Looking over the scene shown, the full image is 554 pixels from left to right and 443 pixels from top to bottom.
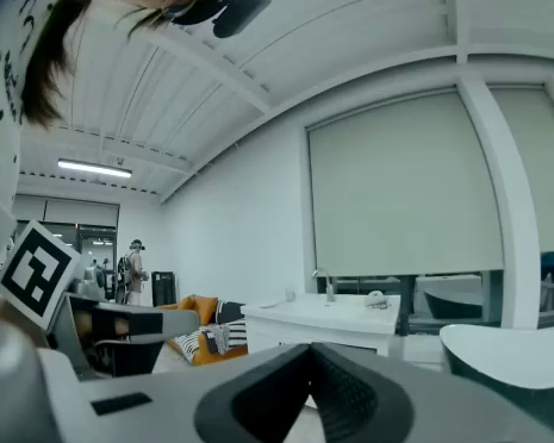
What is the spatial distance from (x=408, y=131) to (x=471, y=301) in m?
1.739

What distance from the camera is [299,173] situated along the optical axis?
1.679 m

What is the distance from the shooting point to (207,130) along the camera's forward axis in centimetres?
236.1

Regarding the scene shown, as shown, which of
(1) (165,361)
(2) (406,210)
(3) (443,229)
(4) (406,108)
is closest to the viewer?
(3) (443,229)

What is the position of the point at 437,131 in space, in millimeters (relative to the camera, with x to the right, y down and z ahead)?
(1255, -809, 1073)

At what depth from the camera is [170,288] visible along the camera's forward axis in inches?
123.66

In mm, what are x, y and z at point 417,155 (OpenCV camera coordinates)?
(1091, -582, 1164)

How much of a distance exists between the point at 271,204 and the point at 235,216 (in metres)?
0.577

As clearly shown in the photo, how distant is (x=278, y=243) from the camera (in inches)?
66.76

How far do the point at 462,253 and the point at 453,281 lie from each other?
2.286 metres

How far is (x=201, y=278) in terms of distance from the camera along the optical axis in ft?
8.360

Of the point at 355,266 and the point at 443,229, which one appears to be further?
the point at 355,266

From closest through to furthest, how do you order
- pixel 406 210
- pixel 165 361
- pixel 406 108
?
pixel 406 210 < pixel 406 108 < pixel 165 361

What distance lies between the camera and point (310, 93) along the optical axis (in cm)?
160.5

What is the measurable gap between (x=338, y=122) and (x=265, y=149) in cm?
85.0

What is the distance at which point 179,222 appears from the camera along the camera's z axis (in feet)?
11.074

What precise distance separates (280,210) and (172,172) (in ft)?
8.724

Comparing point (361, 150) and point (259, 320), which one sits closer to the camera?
point (259, 320)

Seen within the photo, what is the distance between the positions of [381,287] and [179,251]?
10.983 feet

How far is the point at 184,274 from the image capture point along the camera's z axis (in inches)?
117.82

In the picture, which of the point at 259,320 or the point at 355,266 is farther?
the point at 355,266

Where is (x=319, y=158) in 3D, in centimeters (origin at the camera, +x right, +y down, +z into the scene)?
(41.4, -64.0, 176.6)

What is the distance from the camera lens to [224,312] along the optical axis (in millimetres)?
1972
